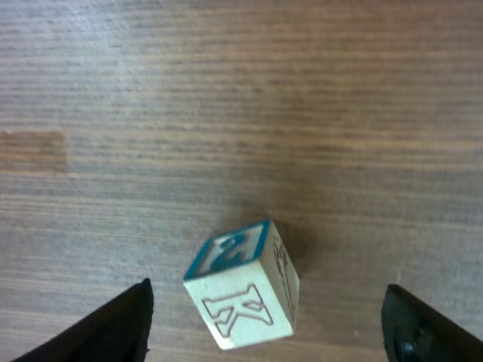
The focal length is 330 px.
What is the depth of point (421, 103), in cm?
10.6
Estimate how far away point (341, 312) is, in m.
0.137
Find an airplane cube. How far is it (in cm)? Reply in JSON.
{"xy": [240, 280], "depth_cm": 9.8}
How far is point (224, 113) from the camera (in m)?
0.115
